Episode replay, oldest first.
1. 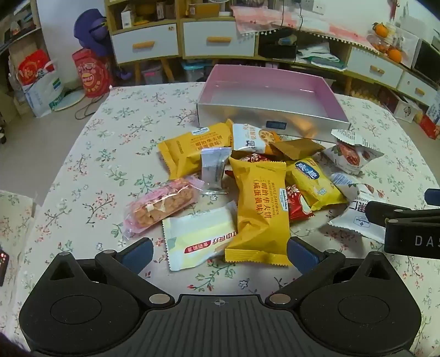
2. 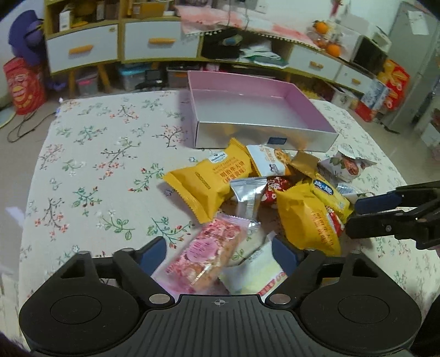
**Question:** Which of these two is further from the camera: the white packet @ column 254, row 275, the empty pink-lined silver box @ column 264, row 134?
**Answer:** the empty pink-lined silver box

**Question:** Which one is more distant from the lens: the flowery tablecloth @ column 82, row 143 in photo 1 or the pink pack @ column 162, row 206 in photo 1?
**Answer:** the flowery tablecloth

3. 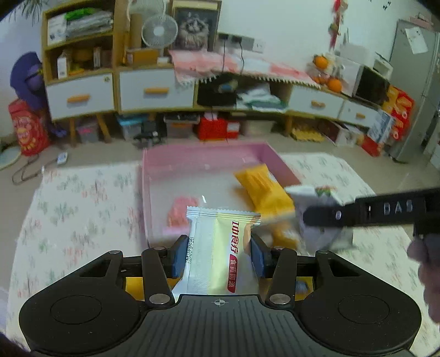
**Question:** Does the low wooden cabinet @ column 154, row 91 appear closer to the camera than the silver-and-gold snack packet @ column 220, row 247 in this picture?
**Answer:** no

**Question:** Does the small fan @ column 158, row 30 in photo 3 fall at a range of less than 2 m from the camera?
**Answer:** yes

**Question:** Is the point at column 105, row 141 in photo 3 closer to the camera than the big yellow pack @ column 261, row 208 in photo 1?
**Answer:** no

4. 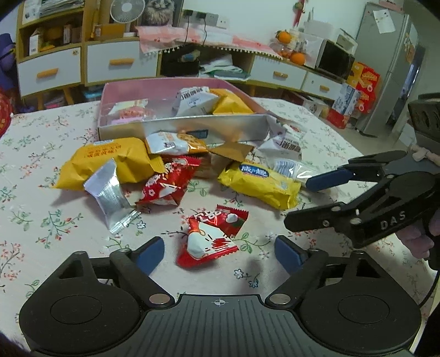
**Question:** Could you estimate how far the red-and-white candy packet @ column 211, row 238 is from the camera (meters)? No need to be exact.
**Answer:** 0.15 m

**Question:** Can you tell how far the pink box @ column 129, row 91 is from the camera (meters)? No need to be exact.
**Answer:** 0.34 m

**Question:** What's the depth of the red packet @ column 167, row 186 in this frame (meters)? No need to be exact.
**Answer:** 0.18 m

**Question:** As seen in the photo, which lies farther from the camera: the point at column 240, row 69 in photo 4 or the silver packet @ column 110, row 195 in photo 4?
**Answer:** the point at column 240, row 69 in photo 4

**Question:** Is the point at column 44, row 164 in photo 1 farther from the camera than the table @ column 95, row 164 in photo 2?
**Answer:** yes

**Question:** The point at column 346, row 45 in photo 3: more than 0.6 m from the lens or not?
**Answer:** yes

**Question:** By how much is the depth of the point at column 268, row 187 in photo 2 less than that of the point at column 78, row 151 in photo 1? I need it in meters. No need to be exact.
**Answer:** 0.07 m

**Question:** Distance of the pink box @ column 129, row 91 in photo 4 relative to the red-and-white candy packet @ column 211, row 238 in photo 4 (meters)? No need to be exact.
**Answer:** 0.35 m

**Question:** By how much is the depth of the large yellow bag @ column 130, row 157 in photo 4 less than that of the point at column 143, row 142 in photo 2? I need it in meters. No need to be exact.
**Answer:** 0.10 m

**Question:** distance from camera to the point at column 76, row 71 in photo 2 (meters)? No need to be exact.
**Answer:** 0.72 m

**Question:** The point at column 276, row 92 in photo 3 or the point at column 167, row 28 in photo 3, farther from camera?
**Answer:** the point at column 276, row 92 in photo 3

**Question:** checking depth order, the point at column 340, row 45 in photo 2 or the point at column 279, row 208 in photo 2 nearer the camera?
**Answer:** the point at column 279, row 208 in photo 2

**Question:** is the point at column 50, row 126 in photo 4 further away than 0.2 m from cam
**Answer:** yes

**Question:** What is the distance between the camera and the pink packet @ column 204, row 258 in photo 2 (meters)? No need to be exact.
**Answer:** 0.16 m

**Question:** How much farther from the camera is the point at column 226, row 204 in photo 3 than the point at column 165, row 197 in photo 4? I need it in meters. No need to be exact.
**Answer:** 0.16 m

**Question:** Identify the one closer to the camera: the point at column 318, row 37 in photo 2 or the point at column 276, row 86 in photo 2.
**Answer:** the point at column 276, row 86 in photo 2

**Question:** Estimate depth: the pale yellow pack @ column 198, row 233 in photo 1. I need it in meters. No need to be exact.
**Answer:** 0.20 m

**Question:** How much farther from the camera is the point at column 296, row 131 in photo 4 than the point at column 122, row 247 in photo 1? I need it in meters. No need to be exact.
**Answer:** 0.06 m

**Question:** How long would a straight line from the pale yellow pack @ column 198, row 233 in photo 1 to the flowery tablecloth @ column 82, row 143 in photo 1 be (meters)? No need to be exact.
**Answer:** 0.30 m

